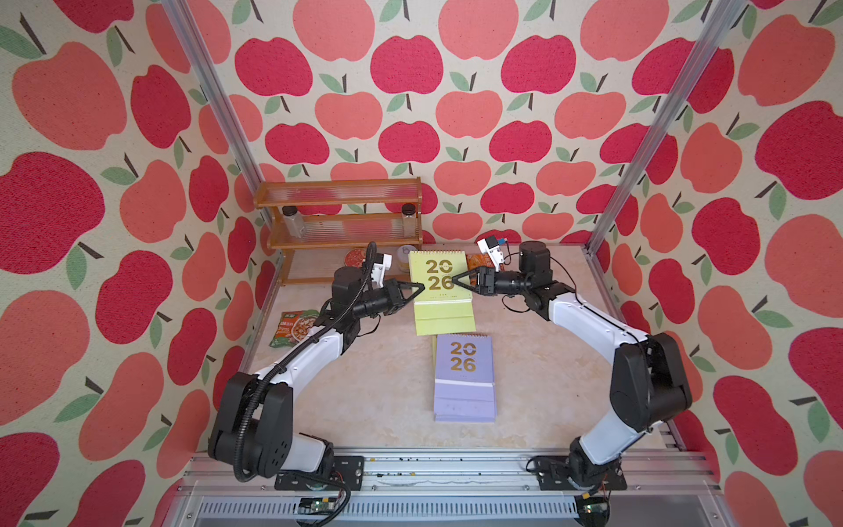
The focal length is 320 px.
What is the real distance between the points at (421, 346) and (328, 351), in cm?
41.9
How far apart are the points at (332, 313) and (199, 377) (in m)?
0.414
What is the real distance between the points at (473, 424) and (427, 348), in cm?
24.2
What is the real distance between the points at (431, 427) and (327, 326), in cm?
40.7
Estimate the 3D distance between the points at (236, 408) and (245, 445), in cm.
5.0
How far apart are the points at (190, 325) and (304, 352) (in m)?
0.420
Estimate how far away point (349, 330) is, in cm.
65.0
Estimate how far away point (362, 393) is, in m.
0.883
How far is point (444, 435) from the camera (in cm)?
81.1
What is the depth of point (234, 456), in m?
0.405
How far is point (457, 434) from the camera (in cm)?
81.4
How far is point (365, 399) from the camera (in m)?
0.874
